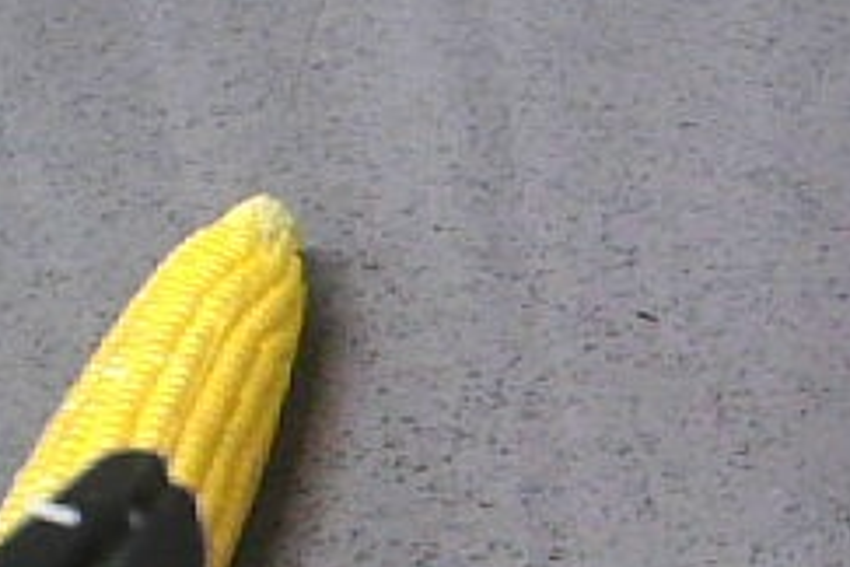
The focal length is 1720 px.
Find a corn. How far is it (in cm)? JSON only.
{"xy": [183, 383], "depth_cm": 40.0}
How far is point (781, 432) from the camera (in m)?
0.44
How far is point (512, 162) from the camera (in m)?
0.55
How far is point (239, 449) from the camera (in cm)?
40.2
